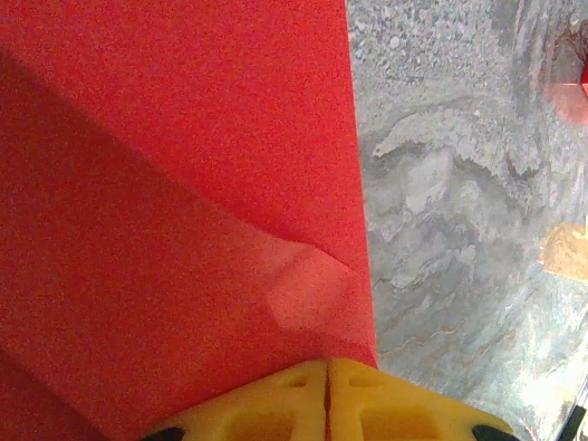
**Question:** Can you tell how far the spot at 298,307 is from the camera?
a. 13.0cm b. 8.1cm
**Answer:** b

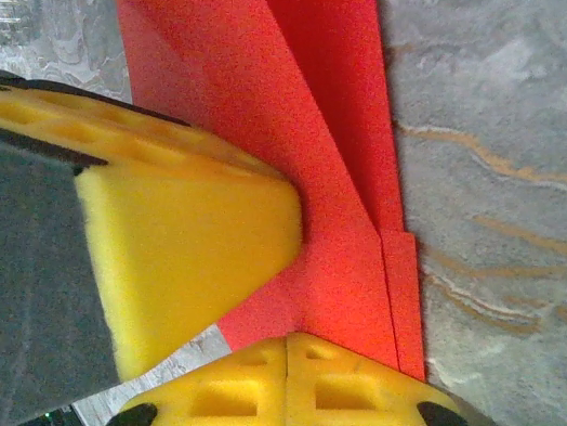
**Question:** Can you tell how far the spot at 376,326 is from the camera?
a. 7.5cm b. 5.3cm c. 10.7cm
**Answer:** a

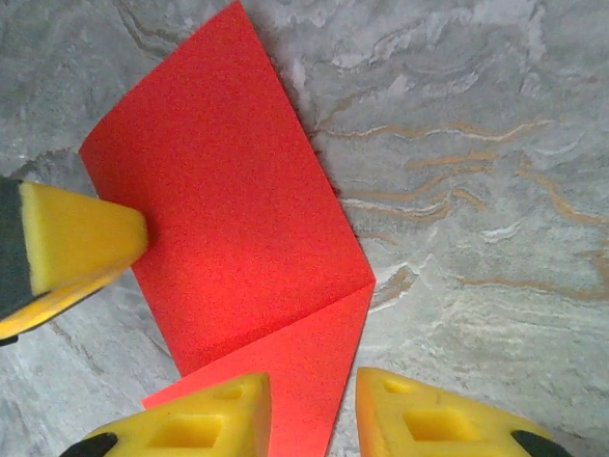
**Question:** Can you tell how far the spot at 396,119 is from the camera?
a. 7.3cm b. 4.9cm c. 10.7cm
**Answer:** c

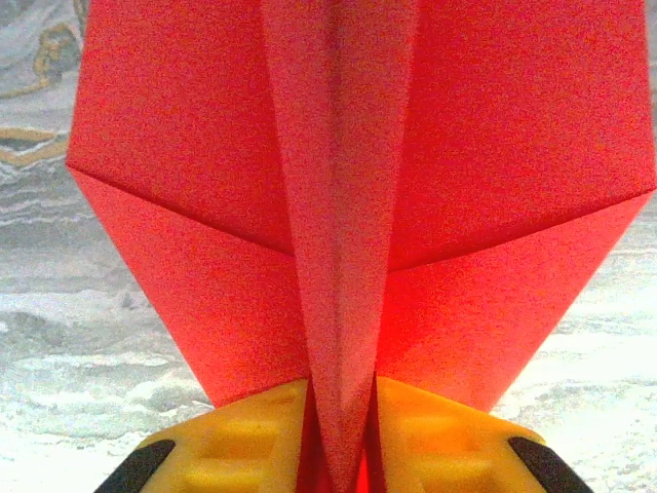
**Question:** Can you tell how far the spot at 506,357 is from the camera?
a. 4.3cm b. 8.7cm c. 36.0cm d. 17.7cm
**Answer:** b

